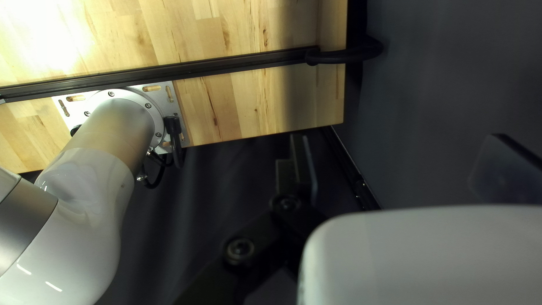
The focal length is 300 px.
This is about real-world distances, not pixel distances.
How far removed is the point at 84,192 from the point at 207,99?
0.245 m

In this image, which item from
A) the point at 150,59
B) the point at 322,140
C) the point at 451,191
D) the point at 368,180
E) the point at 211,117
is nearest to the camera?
the point at 451,191

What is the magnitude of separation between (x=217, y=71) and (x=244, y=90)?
5.4 centimetres

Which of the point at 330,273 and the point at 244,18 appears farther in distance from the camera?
the point at 244,18

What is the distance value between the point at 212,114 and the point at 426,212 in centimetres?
46.6

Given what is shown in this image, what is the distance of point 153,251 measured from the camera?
24.88 inches

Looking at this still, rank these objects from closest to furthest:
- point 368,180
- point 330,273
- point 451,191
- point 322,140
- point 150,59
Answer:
point 330,273 → point 451,191 → point 150,59 → point 368,180 → point 322,140

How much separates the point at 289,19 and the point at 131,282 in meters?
0.562

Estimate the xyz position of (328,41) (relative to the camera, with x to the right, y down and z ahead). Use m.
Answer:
(0.095, -0.173, 0.472)

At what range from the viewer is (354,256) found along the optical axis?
0.068 meters

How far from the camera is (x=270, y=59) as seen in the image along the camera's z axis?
467 mm

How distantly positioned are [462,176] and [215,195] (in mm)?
516

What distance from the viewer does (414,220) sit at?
0.075m

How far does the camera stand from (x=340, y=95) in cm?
52.5

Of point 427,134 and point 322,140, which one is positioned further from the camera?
point 322,140

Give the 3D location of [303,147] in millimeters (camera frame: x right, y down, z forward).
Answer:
(15, -1, 129)

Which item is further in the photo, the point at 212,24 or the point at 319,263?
the point at 212,24

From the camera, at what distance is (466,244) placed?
0.224 ft

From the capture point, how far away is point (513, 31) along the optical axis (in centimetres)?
28.0

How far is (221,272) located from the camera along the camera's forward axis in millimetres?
88

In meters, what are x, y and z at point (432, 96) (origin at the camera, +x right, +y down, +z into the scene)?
(0.221, -0.073, 0.403)

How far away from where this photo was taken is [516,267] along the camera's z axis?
0.063 m

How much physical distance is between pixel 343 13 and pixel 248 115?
220 mm
